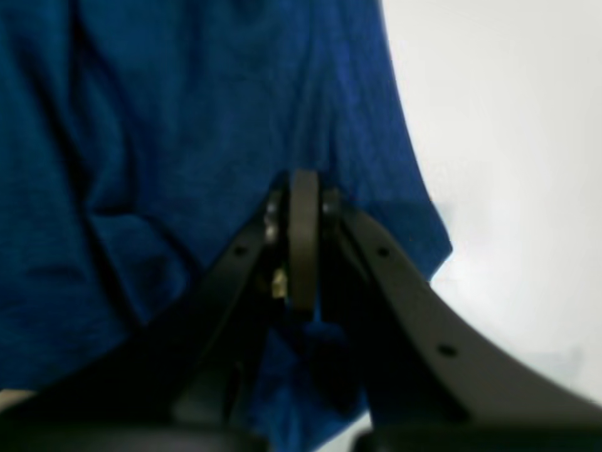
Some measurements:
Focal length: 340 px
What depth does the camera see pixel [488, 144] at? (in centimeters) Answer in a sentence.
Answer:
The camera is 14.8 cm from pixel [488, 144].
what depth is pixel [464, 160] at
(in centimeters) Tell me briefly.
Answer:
15.0 cm.
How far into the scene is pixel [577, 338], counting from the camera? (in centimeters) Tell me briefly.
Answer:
Roughly 15.6 cm.
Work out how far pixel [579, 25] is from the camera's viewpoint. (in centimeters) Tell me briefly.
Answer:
Roughly 13.6 cm from the viewpoint.
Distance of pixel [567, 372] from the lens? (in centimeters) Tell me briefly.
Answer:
15.9 cm, roughly.
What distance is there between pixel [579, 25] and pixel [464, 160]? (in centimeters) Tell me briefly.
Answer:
approx 6.9 cm
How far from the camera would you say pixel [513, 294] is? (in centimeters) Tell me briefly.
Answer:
About 15.7 cm from the camera.
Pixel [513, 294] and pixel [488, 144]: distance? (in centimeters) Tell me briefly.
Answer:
Around 7.0 cm, point to point.
